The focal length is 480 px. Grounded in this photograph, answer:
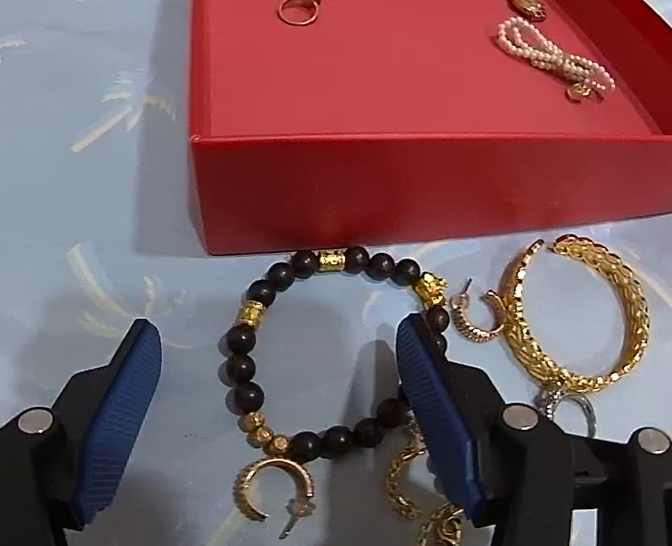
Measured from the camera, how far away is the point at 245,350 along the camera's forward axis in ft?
0.416

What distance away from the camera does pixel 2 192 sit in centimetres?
14.1

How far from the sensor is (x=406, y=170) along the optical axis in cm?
12.2

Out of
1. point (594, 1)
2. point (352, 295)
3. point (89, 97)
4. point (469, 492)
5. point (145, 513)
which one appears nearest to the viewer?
point (469, 492)

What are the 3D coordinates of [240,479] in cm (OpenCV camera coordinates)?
(-2.2, 5.2, 11.0)

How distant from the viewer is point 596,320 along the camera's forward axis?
0.152 metres

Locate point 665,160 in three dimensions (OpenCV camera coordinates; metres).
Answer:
(0.122, -0.035, 0.144)

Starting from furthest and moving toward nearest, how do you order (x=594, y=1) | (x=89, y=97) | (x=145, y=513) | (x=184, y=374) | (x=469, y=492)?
1. (x=594, y=1)
2. (x=89, y=97)
3. (x=184, y=374)
4. (x=145, y=513)
5. (x=469, y=492)

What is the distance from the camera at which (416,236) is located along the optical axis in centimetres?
15.3

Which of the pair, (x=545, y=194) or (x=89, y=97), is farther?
(x=89, y=97)

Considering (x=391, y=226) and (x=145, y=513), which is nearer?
(x=145, y=513)

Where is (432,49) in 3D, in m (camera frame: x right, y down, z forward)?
(0.050, -0.108, 0.217)

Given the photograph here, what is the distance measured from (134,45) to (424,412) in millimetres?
197

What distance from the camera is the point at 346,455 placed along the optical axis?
11.9cm

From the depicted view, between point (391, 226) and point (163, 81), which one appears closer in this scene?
point (391, 226)

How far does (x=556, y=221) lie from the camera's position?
164mm

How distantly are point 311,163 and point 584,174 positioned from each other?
91mm

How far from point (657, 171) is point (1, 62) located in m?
0.292

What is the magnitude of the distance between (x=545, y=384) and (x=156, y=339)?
112 millimetres

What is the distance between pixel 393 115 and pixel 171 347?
12.4cm

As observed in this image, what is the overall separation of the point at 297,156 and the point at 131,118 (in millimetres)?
96

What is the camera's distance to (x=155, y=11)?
207 millimetres

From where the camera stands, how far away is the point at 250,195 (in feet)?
0.394
